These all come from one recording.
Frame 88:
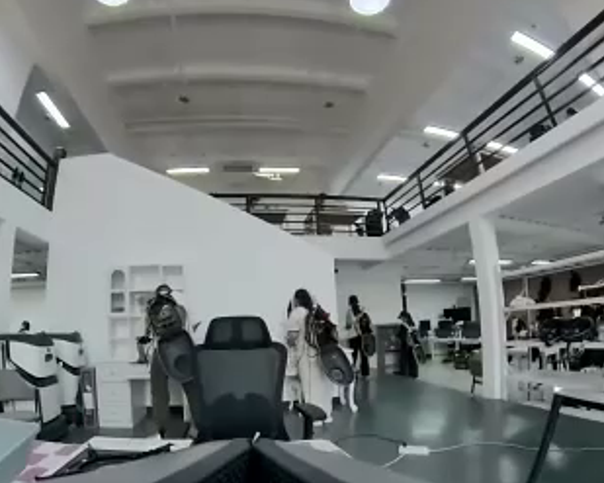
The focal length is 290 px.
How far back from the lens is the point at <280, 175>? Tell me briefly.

That's 30.0 ft.

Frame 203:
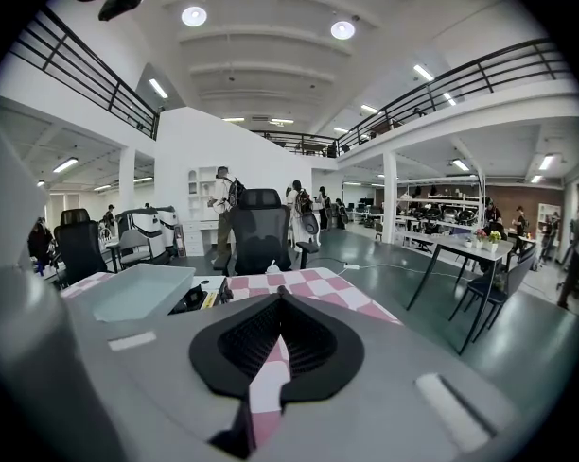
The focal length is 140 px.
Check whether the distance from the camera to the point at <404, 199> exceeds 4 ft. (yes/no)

Yes.

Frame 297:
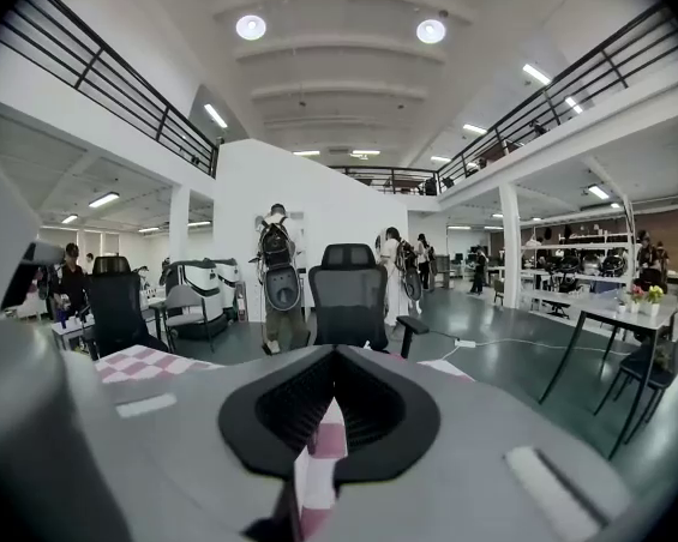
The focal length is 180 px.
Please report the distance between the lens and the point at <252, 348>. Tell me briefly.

The point at <252, 348> sits about 6.8 ft away.

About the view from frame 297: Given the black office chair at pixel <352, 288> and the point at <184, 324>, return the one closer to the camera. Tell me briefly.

The closer one is the black office chair at pixel <352, 288>.

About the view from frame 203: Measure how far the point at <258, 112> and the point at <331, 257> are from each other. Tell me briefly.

Roughly 25.7 ft.

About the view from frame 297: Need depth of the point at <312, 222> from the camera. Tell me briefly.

The point at <312, 222> sits about 11.0 ft away.

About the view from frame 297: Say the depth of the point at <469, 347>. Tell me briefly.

Looks like 6.0 ft.

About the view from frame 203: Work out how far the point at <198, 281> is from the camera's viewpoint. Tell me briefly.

Around 1.1 ft.

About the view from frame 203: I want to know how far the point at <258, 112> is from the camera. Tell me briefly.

About 19.9 ft from the camera.

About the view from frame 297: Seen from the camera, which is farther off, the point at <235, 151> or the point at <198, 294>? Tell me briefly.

The point at <235, 151> is more distant.

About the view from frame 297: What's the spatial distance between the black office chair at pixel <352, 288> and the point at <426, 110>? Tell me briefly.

Close to 23.5 ft.

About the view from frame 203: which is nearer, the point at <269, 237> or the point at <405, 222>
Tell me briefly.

I'd say the point at <269, 237>.

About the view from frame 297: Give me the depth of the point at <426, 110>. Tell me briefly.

Somewhere near 15.0 ft.

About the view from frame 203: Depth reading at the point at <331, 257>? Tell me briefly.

The point at <331, 257> sits about 9.1 ft away.

